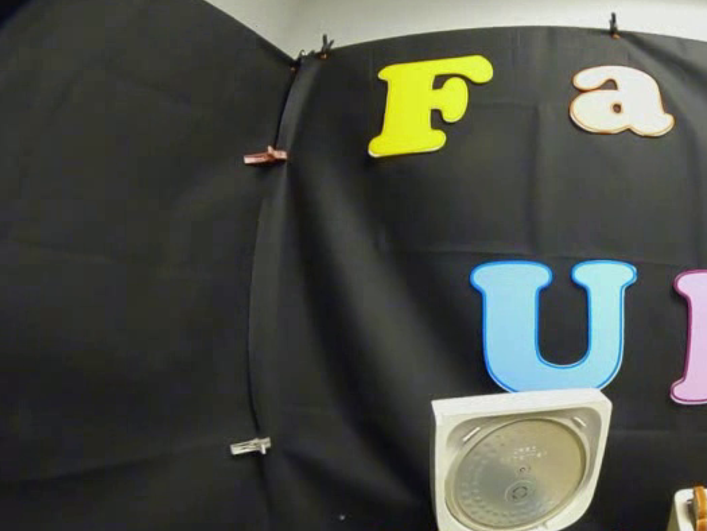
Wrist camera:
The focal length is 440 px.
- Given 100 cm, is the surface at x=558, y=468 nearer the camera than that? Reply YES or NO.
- YES.
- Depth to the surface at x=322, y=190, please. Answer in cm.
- 104.9 cm.
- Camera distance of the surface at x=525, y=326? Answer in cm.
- 79.9 cm.
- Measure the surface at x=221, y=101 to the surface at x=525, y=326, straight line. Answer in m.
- 0.928 m.
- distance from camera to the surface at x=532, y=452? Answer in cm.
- 45.3 cm.
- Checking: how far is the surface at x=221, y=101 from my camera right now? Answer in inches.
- 38.1 in.
